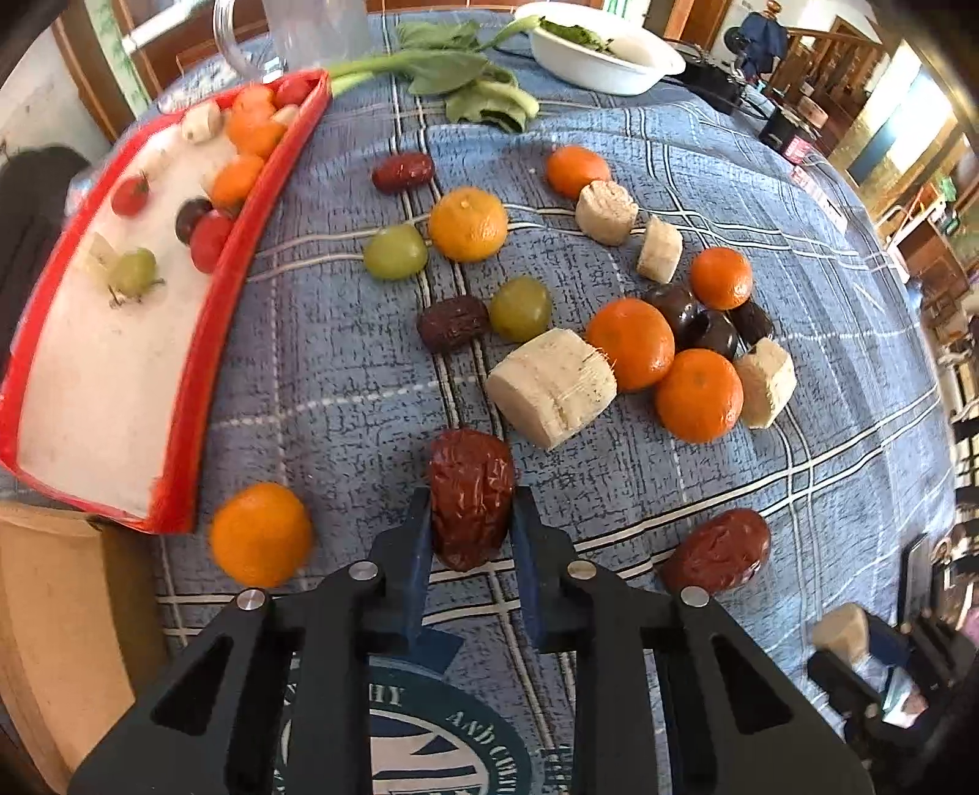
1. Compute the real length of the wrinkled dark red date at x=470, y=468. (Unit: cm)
roughly 4.2 centimeters
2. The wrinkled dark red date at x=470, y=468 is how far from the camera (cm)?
roughly 10.8 centimeters
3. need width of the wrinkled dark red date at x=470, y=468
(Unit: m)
roughly 0.024 meters
